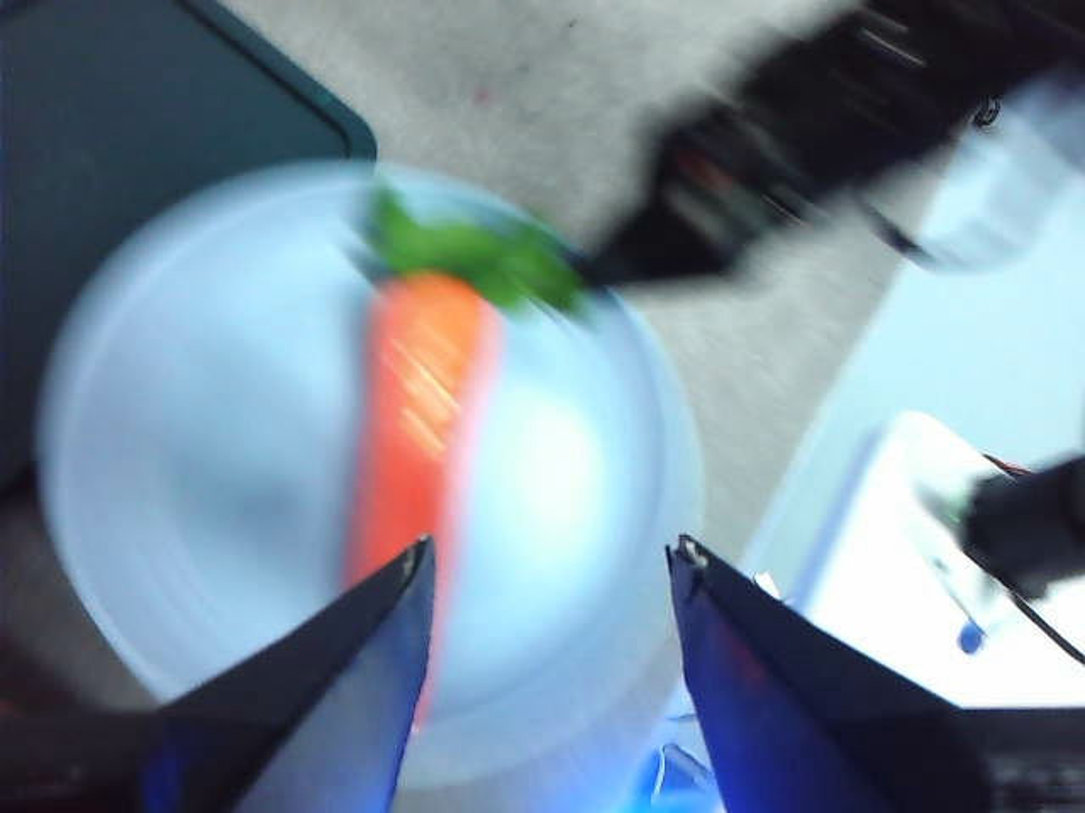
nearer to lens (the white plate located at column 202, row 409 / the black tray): white plate
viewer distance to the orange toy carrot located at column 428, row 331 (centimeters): 26.7
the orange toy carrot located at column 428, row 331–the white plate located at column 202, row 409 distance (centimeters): 8.6
